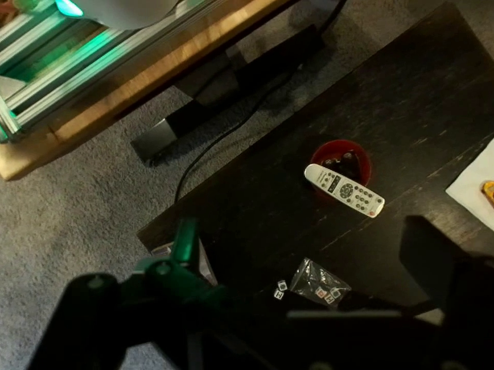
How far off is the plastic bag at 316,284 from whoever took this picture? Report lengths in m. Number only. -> 0.816
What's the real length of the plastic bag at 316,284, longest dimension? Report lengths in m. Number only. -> 0.112
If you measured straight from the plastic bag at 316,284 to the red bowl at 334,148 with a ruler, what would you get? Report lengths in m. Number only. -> 0.300
